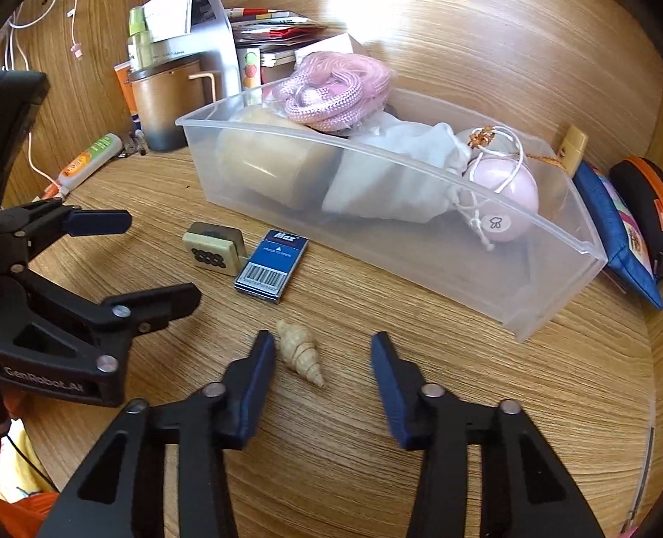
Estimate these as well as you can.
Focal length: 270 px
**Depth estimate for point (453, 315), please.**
142 millimetres

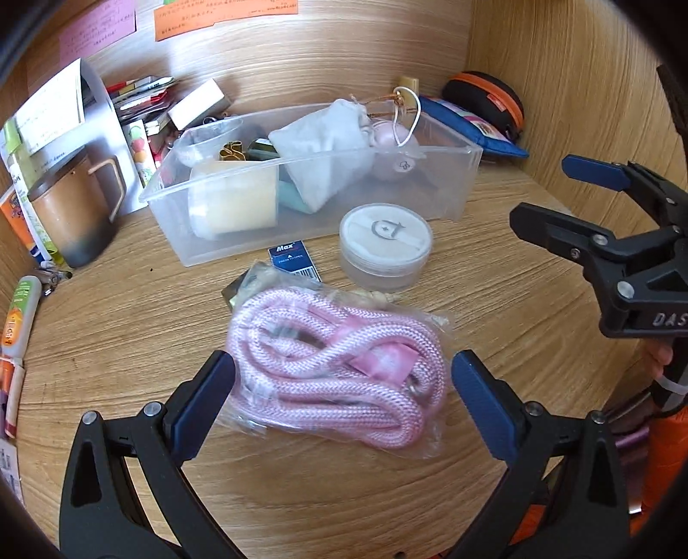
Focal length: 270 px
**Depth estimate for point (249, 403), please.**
103 millimetres

